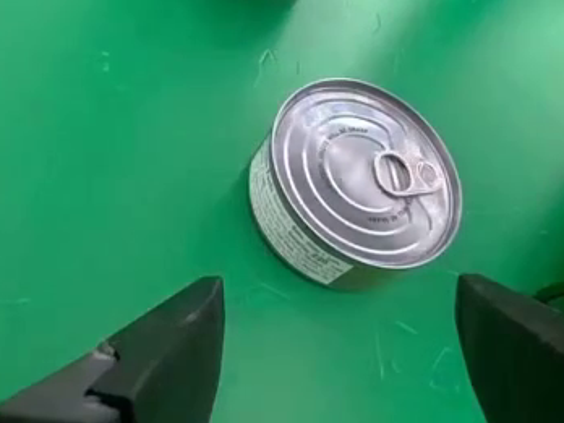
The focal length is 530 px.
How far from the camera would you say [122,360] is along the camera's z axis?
68mm

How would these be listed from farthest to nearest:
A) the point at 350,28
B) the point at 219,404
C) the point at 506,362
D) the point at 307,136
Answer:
1. the point at 350,28
2. the point at 307,136
3. the point at 219,404
4. the point at 506,362

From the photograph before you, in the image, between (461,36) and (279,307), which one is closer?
(279,307)

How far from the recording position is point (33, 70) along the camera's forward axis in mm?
212

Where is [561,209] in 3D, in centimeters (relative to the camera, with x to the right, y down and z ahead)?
(15.9, -0.1, 29.6)

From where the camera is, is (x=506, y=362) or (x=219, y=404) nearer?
(x=506, y=362)

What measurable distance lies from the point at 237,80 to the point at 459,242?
0.133 metres

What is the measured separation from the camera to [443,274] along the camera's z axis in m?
0.242

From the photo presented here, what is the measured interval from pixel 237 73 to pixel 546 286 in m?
0.188

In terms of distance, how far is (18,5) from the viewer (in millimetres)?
224

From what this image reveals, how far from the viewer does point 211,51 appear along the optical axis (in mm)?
252

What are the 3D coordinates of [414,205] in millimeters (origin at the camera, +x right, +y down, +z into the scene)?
(53, -3, 211)

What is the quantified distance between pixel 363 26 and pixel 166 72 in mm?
129

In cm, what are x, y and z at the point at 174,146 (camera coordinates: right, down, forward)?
(-4.5, -2.7, 22.0)

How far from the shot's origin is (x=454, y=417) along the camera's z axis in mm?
211

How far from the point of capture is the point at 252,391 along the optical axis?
7.33 inches

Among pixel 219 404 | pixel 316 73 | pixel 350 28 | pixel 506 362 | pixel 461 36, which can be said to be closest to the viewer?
pixel 506 362

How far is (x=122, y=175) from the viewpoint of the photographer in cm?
20.5

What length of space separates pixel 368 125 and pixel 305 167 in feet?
0.133

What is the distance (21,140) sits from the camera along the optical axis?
197mm

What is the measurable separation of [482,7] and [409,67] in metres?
0.108

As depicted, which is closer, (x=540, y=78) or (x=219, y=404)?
(x=219, y=404)

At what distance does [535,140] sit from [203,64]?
20.6 cm
